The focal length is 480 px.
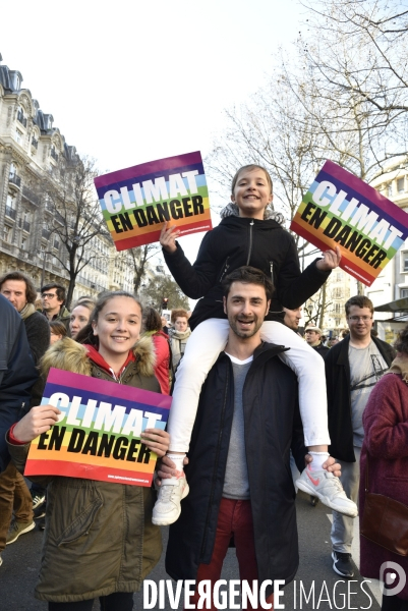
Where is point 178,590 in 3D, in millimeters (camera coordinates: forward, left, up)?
(2572, 136, -1523)

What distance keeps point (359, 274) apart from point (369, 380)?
1.72 metres

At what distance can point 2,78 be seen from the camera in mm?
49875

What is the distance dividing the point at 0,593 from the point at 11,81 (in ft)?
189

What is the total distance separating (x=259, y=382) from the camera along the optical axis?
98.0 inches

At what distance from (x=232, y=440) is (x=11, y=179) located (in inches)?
2025

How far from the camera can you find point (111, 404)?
7.82ft

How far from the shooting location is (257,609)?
8.11ft

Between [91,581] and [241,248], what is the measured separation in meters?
1.92

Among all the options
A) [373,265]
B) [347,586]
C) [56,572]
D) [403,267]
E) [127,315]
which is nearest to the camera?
[56,572]

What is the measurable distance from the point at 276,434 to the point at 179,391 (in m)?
0.54

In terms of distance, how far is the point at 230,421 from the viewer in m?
2.42

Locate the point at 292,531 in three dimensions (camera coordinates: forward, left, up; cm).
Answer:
(248, -46, -116)

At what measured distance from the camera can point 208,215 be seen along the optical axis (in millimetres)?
3283

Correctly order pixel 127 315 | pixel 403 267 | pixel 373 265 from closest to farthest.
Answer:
1. pixel 127 315
2. pixel 373 265
3. pixel 403 267

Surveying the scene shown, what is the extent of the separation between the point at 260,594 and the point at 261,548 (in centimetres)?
25

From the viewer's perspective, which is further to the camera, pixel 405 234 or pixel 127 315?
pixel 405 234

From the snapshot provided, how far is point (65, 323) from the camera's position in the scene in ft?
22.5

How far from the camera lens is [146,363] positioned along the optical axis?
261cm

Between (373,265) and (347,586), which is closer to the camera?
(373,265)

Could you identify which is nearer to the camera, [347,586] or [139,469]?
[139,469]

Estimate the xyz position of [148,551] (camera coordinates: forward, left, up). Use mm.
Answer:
(2434, 284, -1245)

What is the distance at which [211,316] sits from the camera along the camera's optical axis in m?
2.91
